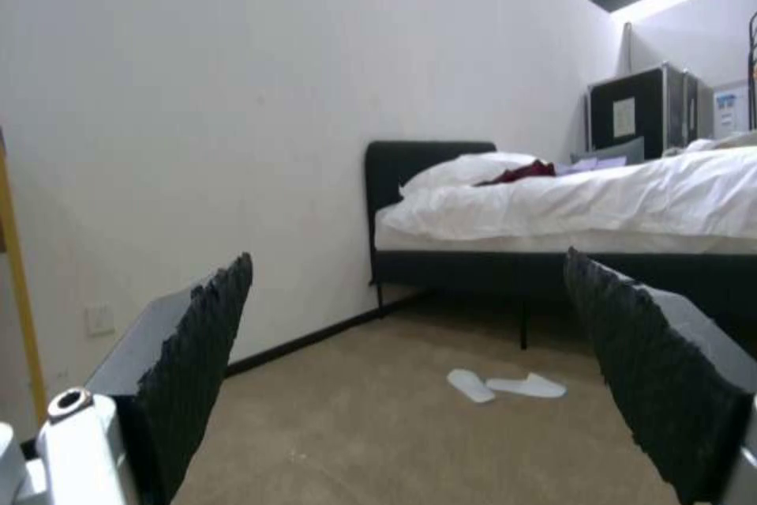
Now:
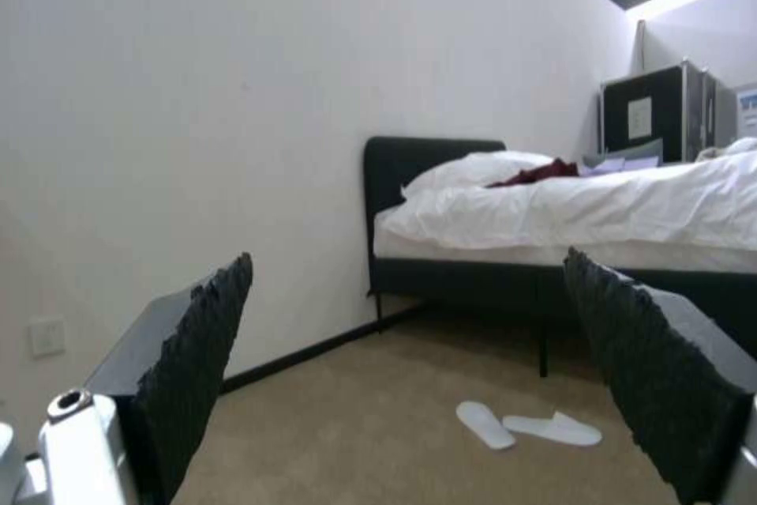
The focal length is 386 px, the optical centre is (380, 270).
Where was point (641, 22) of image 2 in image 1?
[627, 24]
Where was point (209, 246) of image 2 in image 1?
[230, 241]
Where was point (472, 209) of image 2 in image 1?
[461, 205]
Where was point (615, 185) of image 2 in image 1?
[579, 183]
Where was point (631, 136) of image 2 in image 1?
[616, 134]
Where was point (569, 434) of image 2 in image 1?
[540, 389]
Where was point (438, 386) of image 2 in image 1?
[432, 359]
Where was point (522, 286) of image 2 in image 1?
[504, 271]
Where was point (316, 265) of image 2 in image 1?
[323, 257]
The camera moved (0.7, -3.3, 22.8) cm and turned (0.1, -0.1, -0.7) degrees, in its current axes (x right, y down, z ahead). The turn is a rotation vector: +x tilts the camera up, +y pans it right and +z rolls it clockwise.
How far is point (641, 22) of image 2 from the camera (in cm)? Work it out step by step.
Match in image 1: (627, 24)
Lens distortion: small, but non-square pixels can throw off triangulation
Depth by eye ≈ 501.7 cm
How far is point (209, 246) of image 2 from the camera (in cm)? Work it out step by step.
Match in image 1: (230, 241)
Lens distortion: small
Without the rotation = (230, 241) rotated by (-0.1, 0.1, 0.7) degrees = (231, 240)
Parallax in x = 231 − 209 = 22 px
Pixels from centre = 231 − 380 = -149 px
Depth = (focal length × move right − pixels from centre × move ahead) / parallax = (386 × 0.7 − (-149) × 22.8) / 22 = (270.2 − (-3397.2)) / 22 = 3667.4 / 22 = 166.7 cm
